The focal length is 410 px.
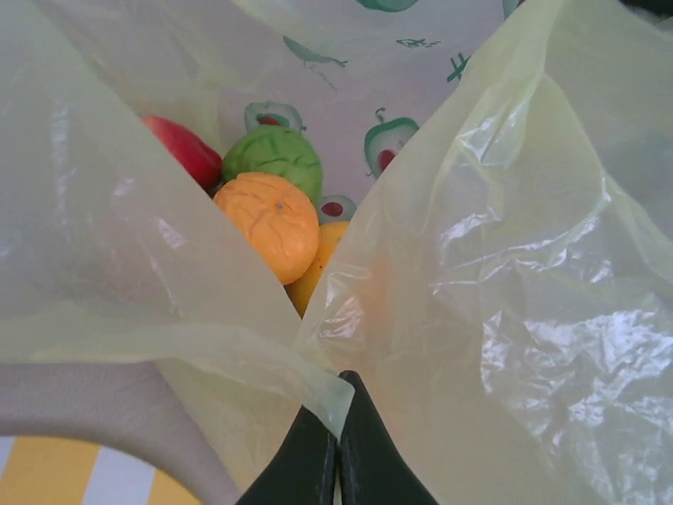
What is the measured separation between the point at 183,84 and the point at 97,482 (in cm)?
28.8

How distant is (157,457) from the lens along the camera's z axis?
8.49 inches

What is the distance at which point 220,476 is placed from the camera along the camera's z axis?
0.226 m

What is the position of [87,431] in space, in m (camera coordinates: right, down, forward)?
(-0.126, 0.094, 0.208)

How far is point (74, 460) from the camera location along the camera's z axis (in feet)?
0.641

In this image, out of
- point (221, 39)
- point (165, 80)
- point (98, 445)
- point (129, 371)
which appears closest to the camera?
point (98, 445)

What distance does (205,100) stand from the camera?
33.8 cm

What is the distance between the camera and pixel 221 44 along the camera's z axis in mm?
386

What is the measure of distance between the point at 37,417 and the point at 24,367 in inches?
1.03

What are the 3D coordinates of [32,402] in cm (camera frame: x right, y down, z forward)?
(-15.2, 7.7, 20.5)

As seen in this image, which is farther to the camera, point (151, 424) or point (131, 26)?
point (131, 26)

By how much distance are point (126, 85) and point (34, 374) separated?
21.4cm

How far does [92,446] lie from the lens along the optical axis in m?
0.201

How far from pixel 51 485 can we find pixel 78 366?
56mm

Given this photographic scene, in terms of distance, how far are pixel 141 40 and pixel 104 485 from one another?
33.0cm

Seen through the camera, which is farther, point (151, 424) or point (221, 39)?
point (221, 39)

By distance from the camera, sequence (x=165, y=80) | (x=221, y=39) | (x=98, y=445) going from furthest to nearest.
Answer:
(x=221, y=39), (x=165, y=80), (x=98, y=445)

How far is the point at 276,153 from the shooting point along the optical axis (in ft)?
0.831

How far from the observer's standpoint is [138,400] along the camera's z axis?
0.226 m

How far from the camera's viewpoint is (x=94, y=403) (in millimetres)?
216

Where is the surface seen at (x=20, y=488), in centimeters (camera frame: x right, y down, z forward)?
(-14.1, 10.8, 18.4)

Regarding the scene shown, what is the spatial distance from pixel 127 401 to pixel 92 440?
0.024 metres
